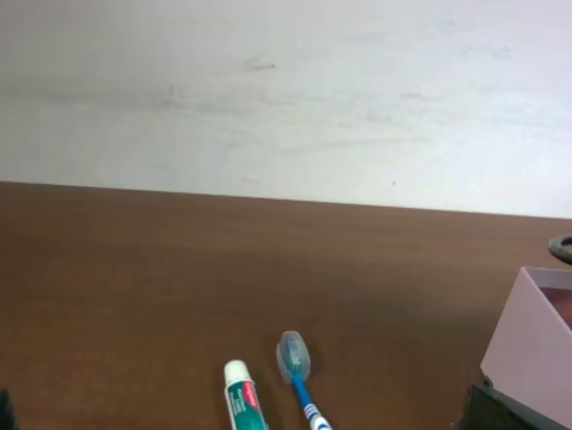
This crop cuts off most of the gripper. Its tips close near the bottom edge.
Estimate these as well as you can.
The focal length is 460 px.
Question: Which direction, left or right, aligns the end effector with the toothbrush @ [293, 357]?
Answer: Right

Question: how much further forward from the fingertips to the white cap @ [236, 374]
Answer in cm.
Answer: 17.1 centimetres

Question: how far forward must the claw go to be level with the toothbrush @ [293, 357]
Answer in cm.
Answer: 19.1 centimetres

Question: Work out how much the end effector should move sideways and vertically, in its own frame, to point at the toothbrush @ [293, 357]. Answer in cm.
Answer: Right: 3.7 centimetres / down: 14.1 centimetres

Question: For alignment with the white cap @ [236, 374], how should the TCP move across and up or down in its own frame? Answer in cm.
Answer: Left: 0.4 centimetres / down: 13.9 centimetres

